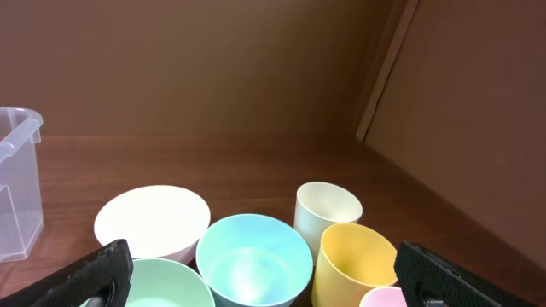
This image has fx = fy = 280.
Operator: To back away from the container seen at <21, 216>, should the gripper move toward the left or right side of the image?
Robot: right
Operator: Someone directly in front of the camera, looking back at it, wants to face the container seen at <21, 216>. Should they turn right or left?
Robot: right
